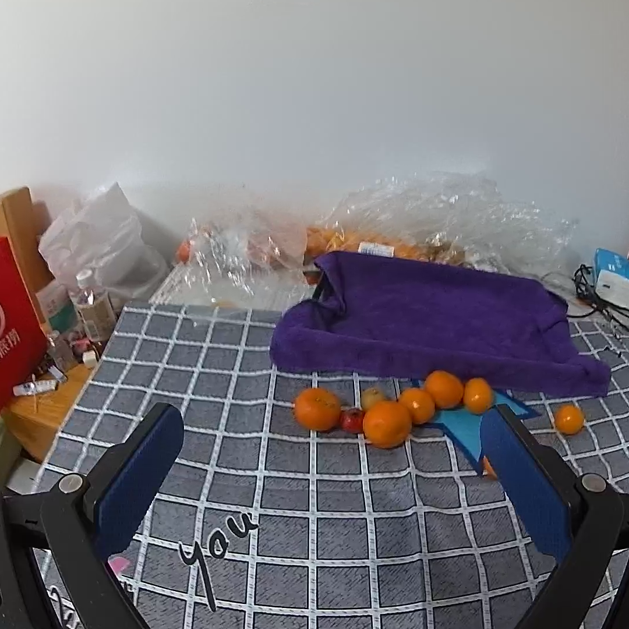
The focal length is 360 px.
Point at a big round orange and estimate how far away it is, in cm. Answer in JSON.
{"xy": [388, 424], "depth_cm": 28.1}
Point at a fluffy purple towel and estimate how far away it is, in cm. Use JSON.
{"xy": [382, 316], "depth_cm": 45.3}
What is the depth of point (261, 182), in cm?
61.9
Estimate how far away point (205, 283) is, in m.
0.454
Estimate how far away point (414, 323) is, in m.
0.442
